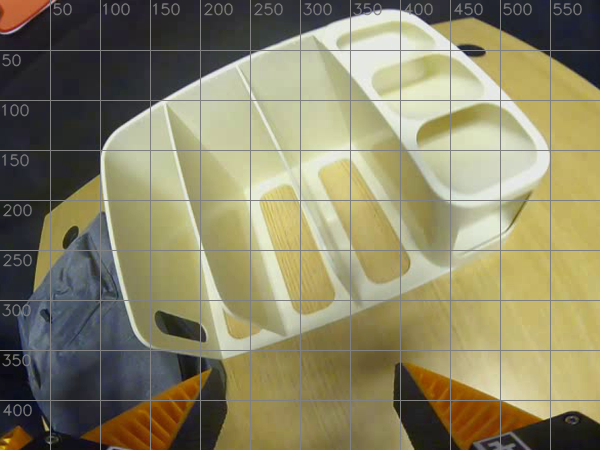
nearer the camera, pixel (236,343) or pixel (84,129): Pixel (236,343).
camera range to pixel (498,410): 83 mm.
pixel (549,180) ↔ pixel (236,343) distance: 410 mm.
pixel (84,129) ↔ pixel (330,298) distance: 512 mm.
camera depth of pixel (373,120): 250 mm.
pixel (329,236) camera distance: 345 mm.
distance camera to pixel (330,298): 325 mm.
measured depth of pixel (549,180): 284 mm.
